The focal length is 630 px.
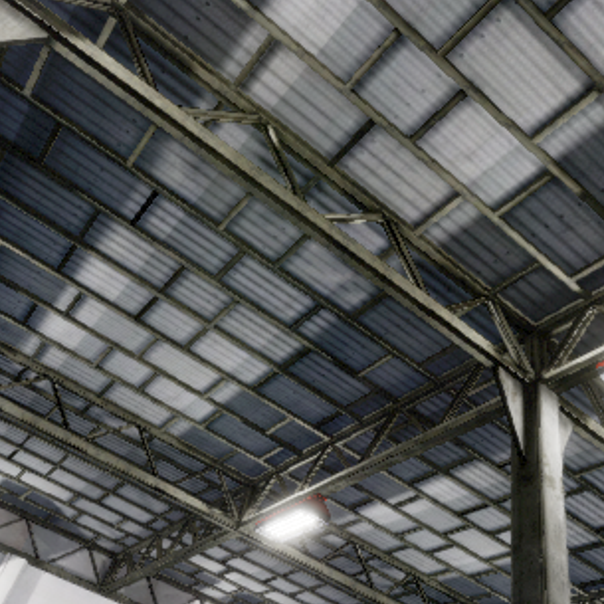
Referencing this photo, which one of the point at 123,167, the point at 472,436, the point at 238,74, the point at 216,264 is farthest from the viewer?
the point at 472,436

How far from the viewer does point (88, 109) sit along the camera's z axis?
26.3ft

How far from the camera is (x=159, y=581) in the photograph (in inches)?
766

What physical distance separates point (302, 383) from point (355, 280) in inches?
106

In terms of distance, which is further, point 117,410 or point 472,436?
point 117,410

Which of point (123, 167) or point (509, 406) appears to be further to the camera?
point (123, 167)

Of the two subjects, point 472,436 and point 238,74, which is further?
point 472,436

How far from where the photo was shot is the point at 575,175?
276 inches

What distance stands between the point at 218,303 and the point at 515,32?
5.87m

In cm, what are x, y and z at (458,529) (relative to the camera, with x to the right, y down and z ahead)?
(337, 485, 1339)

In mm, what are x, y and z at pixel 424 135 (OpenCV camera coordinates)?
(1421, -1902, 7135)

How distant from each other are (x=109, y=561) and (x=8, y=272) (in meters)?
11.5

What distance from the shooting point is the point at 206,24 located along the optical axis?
684 centimetres

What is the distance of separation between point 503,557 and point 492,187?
9751mm

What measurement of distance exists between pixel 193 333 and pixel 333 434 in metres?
3.35

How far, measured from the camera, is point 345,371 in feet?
34.2

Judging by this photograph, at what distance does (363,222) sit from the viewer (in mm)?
8239

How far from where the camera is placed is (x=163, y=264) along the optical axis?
971cm

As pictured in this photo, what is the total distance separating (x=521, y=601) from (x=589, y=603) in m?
9.94

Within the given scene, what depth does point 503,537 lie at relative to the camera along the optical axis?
525 inches

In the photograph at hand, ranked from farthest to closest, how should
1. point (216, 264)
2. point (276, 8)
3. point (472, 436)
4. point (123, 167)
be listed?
point (472, 436) → point (216, 264) → point (123, 167) → point (276, 8)

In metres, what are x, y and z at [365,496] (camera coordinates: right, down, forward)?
(1.38, 4.09, 13.38)

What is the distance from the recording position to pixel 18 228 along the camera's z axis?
32.5ft
